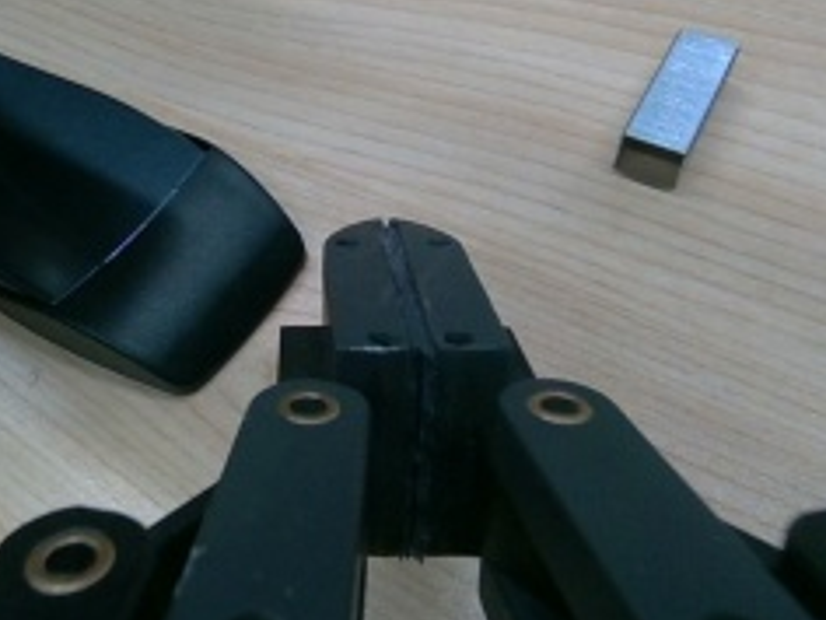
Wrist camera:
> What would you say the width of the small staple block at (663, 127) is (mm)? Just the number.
13
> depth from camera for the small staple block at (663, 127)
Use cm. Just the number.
14.8
